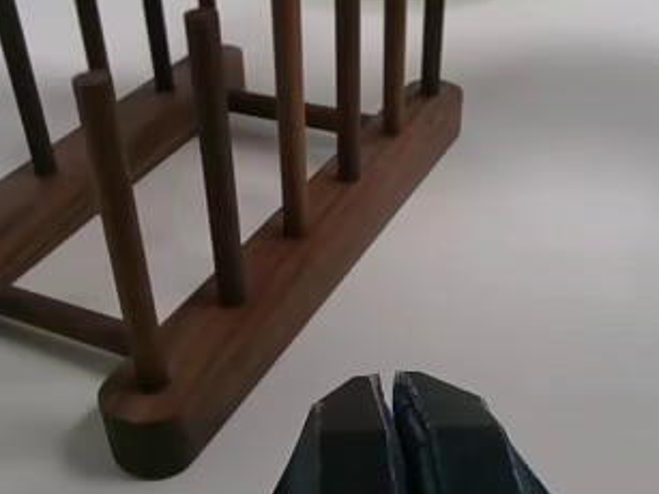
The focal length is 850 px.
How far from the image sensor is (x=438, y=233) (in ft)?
0.944

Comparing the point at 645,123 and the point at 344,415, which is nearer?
the point at 344,415

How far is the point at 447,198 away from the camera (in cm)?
30.7

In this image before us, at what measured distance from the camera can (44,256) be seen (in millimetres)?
281

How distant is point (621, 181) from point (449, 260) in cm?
8.3

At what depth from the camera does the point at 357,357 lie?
236mm

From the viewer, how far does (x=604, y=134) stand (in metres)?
0.346

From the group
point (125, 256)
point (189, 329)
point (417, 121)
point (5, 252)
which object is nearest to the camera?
point (125, 256)

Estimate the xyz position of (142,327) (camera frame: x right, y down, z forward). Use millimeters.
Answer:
(-42, 18, 189)

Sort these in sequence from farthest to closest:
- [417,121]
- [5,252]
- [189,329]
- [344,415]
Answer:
1. [417,121]
2. [5,252]
3. [189,329]
4. [344,415]

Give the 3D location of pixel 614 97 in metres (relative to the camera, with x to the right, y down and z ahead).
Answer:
(0.120, -0.063, 0.373)

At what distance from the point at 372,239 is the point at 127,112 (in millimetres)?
115

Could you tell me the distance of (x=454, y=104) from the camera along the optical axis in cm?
33.9

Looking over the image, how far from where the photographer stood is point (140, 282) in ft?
0.600

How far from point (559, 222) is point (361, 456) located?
231 mm

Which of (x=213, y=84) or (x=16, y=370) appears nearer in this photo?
(x=213, y=84)

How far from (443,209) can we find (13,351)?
0.488ft

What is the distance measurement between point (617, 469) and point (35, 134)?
20.5 centimetres

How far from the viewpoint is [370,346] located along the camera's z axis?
23.9cm

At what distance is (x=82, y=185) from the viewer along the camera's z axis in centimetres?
29.6

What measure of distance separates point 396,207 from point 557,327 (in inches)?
3.04

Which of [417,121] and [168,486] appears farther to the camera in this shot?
[417,121]

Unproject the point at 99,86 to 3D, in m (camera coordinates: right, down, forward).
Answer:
(-0.042, -0.029, 0.160)
